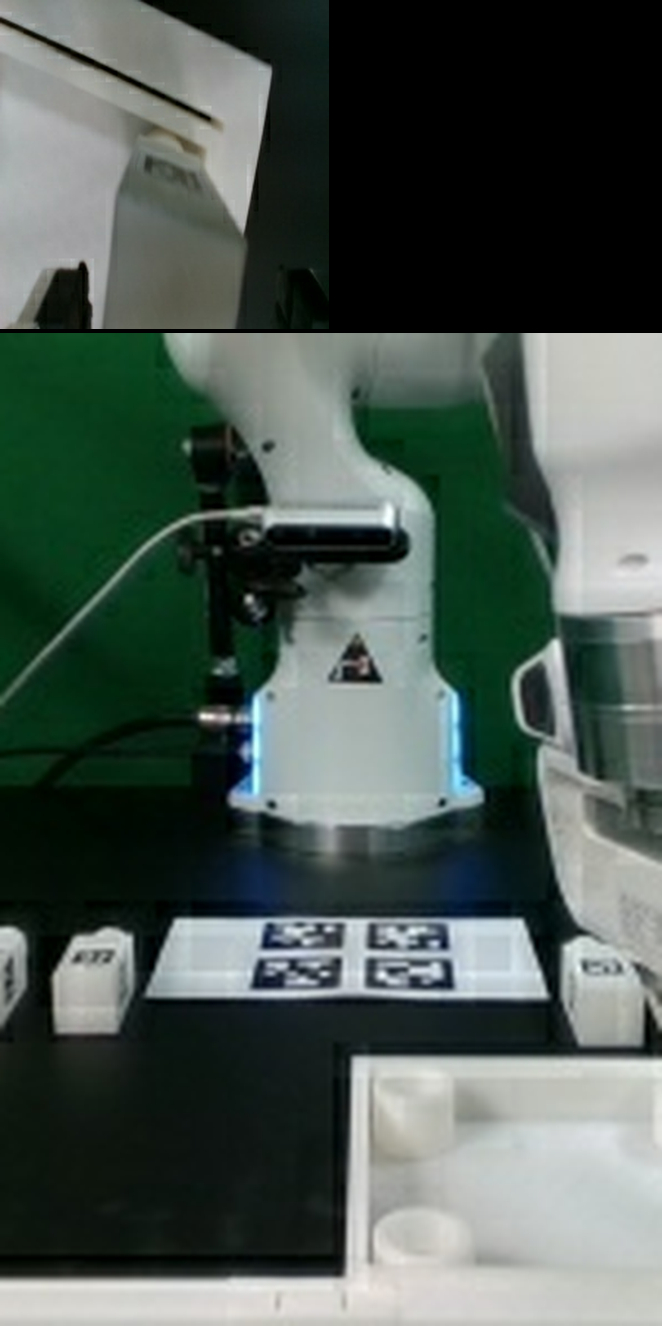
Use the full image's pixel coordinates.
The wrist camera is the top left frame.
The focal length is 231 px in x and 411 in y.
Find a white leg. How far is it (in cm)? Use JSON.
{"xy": [176, 220], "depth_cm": 6.0}
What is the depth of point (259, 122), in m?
0.121
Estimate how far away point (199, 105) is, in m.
0.118
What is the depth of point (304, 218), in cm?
15.7
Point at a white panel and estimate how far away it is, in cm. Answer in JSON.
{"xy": [88, 162], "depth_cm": 14.3}
